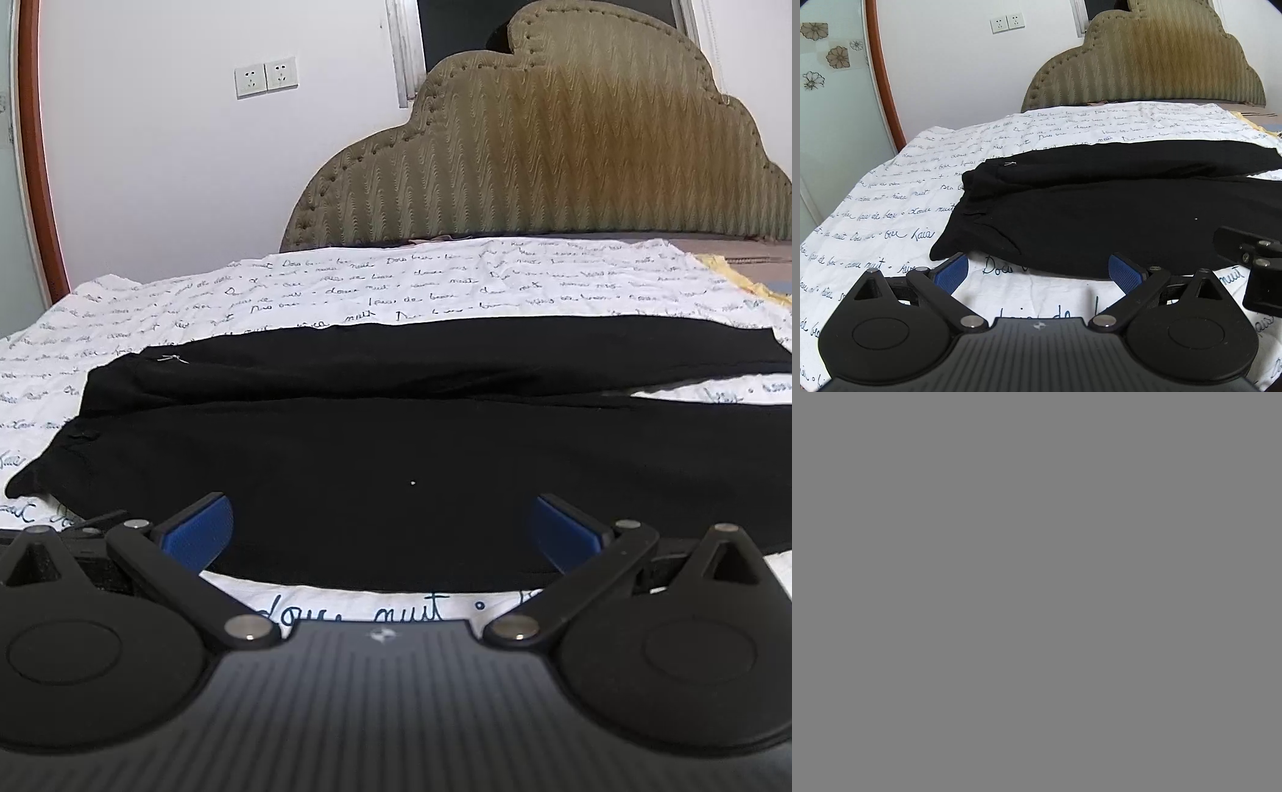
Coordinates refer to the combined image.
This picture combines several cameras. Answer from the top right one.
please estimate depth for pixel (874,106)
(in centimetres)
91.3 centimetres.

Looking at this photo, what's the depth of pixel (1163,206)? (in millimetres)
254 millimetres.

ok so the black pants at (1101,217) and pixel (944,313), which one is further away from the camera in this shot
The black pants at (1101,217).

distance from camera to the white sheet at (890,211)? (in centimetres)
36.2 centimetres.

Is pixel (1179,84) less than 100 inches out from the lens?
Yes.

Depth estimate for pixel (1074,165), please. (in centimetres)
34.6 centimetres.

